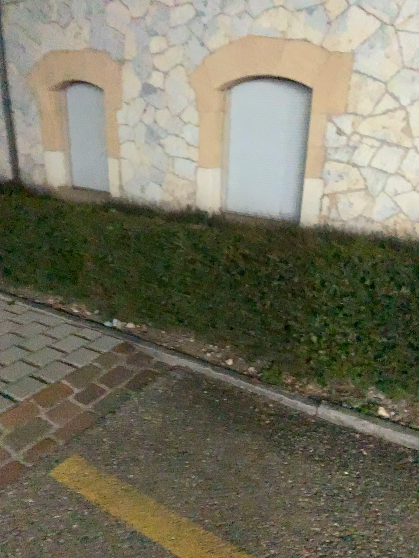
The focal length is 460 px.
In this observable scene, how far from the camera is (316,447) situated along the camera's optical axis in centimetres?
212

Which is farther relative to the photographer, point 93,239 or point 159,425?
point 93,239

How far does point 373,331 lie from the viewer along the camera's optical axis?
7.04 feet

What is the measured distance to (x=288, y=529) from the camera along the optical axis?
5.61ft

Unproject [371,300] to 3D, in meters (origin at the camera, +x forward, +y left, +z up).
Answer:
(2.13, -0.75, -0.13)

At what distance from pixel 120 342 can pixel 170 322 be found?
0.39 m

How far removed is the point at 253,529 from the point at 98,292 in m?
2.00

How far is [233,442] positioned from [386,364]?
0.80 meters

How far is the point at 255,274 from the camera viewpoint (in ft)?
8.05

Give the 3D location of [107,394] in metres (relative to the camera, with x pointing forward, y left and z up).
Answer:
(2.53, 0.56, -0.67)

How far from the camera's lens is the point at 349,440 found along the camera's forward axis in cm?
215

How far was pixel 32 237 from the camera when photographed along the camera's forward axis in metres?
3.56

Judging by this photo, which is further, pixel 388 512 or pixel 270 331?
pixel 270 331

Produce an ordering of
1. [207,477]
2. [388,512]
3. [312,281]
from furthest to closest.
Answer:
[312,281]
[207,477]
[388,512]

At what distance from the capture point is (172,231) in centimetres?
282

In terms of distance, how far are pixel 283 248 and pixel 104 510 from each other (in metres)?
1.42

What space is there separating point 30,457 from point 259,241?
1.53 m

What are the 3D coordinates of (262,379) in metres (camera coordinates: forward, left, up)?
(2.62, -0.30, -0.61)

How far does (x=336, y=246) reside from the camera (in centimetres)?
225

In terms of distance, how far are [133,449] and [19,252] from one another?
215 centimetres

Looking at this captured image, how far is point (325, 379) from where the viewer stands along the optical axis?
7.84ft

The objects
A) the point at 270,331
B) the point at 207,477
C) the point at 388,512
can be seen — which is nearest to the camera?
the point at 388,512

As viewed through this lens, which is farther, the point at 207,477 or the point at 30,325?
the point at 30,325
